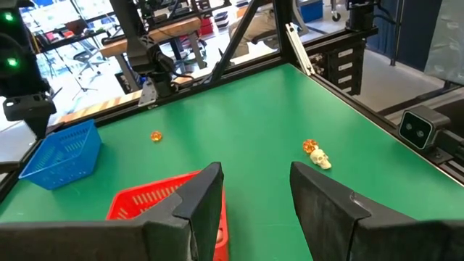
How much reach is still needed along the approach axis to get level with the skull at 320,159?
about 20.9 cm
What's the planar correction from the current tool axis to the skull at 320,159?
right 11.3 cm, down 9.6 cm
